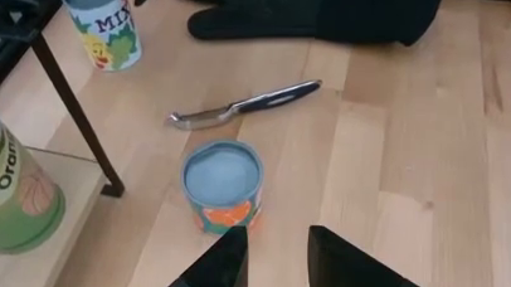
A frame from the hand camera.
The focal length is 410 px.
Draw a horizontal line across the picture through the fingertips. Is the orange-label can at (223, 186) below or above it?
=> In the picture, the orange-label can at (223, 186) is above the fingertips.
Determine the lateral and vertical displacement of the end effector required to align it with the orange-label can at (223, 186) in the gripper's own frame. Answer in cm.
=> The alignment correction needed for the orange-label can at (223, 186) in gripper coordinates is 2.2 centimetres left and 6.5 centimetres down.
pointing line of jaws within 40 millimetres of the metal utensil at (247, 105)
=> yes
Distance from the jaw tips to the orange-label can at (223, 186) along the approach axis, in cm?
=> Along the gripper's pointing direction, the orange-label can at (223, 186) lies ahead of the fingertips by 19.9 centimetres.
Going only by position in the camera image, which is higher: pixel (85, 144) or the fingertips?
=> Pixel (85, 144) is higher in the camera image.
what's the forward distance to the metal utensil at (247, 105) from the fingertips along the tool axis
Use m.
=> The forward offset of the metal utensil at (247, 105) from the gripper's fingertips along the tool axis is 0.315 metres.
